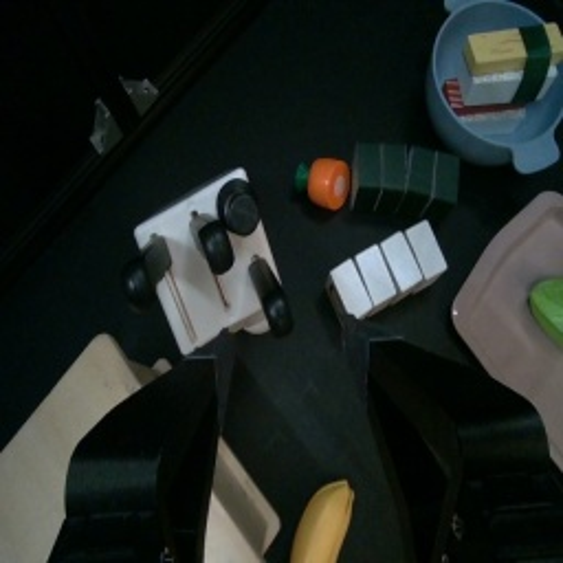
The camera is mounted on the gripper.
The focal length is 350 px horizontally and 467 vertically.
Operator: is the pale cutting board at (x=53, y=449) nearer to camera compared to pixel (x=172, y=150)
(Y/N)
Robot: Y
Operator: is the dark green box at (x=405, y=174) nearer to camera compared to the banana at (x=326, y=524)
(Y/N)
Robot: N
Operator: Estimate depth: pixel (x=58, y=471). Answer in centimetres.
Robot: 18.7
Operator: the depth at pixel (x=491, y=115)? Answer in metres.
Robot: 0.324
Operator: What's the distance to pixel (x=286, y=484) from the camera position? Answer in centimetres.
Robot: 28.4
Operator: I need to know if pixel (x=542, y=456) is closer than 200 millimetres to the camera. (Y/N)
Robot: Y
